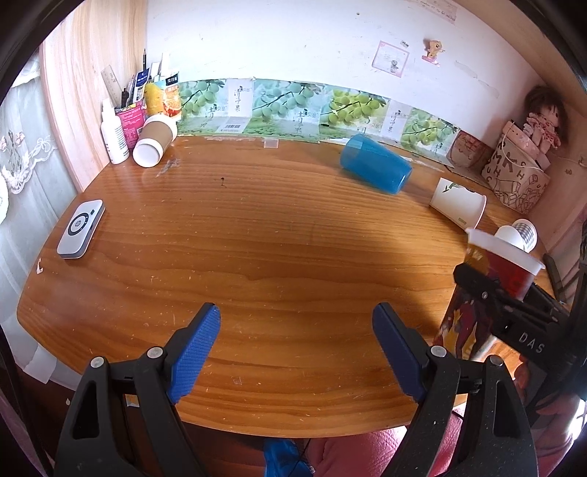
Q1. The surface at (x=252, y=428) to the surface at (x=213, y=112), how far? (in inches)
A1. 22.7 in

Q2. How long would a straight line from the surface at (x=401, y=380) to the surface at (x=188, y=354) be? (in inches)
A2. 3.3 in

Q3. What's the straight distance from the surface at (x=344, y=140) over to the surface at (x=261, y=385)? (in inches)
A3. 17.4 in

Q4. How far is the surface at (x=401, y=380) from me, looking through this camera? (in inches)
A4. 2.7 in

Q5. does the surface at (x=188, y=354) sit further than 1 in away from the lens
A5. Yes

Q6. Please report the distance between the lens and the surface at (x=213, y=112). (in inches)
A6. 17.5 in

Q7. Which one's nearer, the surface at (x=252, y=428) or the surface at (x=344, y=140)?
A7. The surface at (x=252, y=428)

